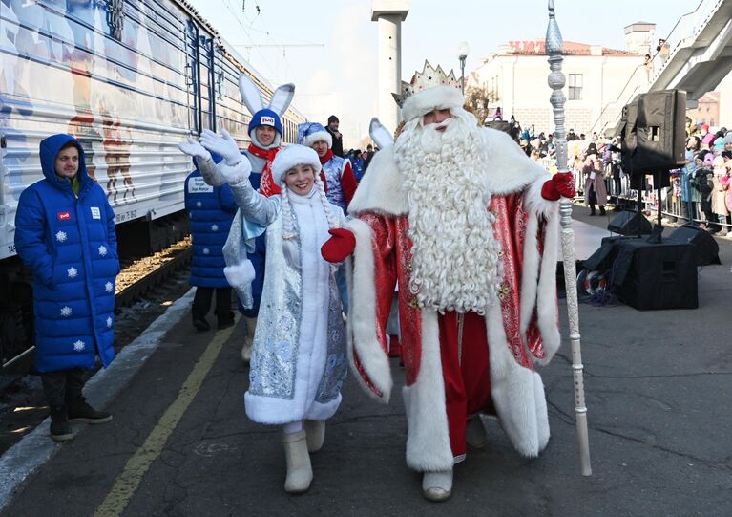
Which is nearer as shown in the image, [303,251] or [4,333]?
[303,251]

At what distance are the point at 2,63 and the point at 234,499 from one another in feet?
11.3

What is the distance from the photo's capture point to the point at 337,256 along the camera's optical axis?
3.57 meters

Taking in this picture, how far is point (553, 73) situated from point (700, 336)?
3.63m

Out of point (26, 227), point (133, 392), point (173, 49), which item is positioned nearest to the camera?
point (26, 227)

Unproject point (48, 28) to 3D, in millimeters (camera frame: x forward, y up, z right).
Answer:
(6336, 1796, -2482)

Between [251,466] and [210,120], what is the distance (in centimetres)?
1000

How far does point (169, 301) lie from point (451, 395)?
20.7 feet

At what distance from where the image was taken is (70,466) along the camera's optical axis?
4.17 meters

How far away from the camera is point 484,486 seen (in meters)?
3.75

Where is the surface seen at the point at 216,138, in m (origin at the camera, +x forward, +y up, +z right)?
(3.68, 0.55, -0.68)

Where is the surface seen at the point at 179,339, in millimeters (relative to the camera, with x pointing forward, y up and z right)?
(7062, -706, -1620)

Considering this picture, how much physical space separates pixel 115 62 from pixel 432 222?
19.0ft

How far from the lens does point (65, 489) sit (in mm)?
3881

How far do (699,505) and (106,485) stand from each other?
107 inches

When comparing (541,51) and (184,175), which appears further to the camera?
(541,51)

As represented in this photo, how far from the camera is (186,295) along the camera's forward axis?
9148 mm

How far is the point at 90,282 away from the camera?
14.9ft

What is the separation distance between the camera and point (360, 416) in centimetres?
483

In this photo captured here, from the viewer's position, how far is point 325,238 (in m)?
3.95

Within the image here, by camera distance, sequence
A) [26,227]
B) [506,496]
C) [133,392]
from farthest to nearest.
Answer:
[133,392] > [26,227] > [506,496]

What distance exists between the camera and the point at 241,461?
13.7 feet
